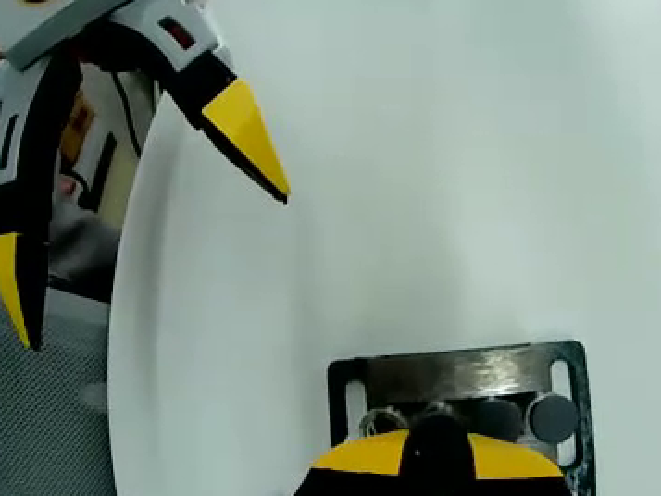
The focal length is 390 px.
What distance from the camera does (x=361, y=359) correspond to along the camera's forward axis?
207 mm

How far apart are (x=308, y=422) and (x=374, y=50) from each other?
0.27 metres

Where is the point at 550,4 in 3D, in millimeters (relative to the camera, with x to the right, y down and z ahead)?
(183, -224, 263)

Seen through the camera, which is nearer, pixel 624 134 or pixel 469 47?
pixel 624 134

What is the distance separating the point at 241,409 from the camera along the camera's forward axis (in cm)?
22.1

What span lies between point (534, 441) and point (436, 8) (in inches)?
13.11

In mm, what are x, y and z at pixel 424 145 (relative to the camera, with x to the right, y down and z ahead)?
(60, -67, 244)

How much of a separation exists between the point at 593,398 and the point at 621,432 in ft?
0.09

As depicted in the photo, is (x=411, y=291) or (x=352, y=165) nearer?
(x=411, y=291)

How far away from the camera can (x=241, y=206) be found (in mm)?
268

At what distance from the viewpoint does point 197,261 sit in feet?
0.86

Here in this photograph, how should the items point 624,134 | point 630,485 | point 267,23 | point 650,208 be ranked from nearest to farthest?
1. point 630,485
2. point 650,208
3. point 624,134
4. point 267,23

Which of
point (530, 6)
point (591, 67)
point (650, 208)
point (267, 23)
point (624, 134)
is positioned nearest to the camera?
point (650, 208)

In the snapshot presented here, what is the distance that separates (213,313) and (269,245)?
5.8 centimetres

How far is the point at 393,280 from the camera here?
22.0 centimetres

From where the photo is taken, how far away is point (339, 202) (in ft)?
0.81

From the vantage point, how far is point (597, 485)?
14.8 centimetres

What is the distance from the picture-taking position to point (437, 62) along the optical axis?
266 mm

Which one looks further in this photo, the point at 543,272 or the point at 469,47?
the point at 469,47

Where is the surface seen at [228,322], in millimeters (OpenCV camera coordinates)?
(-66, 46, 242)

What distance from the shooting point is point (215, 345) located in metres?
0.24

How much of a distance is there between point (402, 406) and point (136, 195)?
0.27 meters

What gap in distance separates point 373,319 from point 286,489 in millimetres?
115
